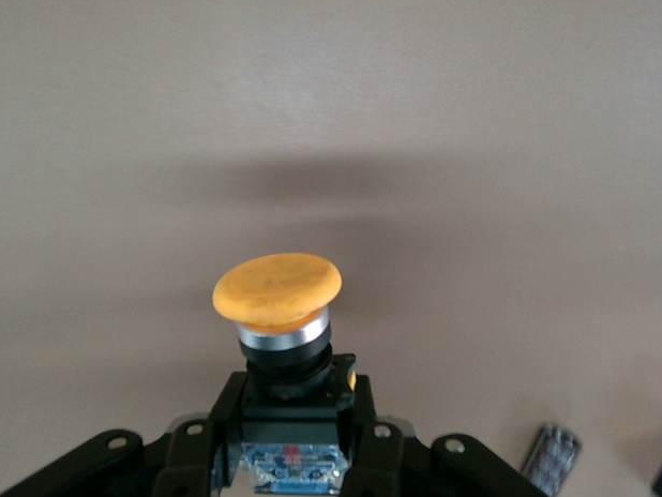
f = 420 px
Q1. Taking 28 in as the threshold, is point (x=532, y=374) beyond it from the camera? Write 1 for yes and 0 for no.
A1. 0

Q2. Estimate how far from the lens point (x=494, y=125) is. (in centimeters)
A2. Its depth is about 29.4 cm.

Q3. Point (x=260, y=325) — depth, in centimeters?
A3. Looks like 12.2 cm.

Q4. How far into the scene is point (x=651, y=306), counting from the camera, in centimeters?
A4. Point (x=651, y=306) sits about 33.8 cm away.

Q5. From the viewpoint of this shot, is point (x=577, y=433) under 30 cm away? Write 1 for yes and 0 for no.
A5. 0

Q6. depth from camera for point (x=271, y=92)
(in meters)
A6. Depth: 0.281 m.

